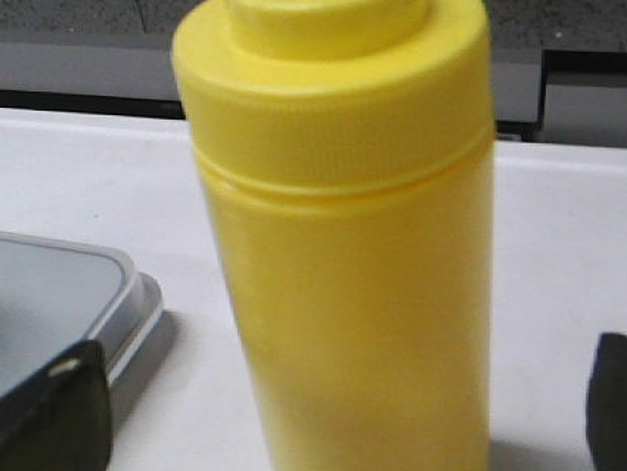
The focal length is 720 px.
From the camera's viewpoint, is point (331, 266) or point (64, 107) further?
point (64, 107)

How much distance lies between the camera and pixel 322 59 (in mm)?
118

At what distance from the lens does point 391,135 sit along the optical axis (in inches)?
4.64

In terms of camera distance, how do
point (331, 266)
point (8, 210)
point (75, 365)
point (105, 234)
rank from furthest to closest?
point (8, 210), point (105, 234), point (331, 266), point (75, 365)

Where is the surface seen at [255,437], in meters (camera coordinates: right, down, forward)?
(-0.020, 0.070, 0.260)

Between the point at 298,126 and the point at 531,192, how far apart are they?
25.4cm

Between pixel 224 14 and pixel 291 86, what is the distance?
2.7cm

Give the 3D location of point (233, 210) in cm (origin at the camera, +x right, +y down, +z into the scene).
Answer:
(-1.4, -0.5, 13.1)

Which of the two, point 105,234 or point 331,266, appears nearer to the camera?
point 331,266

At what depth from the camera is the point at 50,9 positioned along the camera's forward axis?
1.383 feet

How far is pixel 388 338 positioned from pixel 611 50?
0.808 ft

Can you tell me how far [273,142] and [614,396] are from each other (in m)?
0.065

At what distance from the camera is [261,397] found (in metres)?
0.170

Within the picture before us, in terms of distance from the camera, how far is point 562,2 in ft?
1.057

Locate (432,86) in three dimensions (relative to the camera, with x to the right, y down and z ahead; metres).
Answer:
(0.020, -0.025, 0.117)

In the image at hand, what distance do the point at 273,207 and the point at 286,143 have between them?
0.013 meters

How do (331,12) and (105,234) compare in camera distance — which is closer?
(331,12)

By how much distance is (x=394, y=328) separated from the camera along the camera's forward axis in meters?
0.143

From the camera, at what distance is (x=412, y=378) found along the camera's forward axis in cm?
15.4

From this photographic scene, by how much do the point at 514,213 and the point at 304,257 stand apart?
227mm

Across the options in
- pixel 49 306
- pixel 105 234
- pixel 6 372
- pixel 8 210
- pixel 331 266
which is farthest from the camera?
pixel 8 210

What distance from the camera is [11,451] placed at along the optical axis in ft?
0.287

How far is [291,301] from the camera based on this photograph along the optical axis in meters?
0.139
